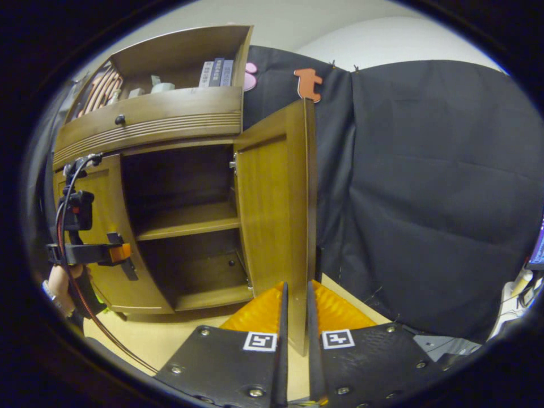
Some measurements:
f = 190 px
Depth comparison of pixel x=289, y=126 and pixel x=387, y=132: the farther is pixel x=387, y=132.
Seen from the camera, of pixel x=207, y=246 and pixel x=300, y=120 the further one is pixel x=207, y=246.
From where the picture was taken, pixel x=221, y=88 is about 354 millimeters away.
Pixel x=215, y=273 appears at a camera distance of 646 millimeters.
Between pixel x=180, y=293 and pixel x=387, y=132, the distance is 1174 millimeters.
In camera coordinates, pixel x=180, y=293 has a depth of 494 millimeters.
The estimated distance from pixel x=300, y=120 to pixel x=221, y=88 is 361 millimeters.
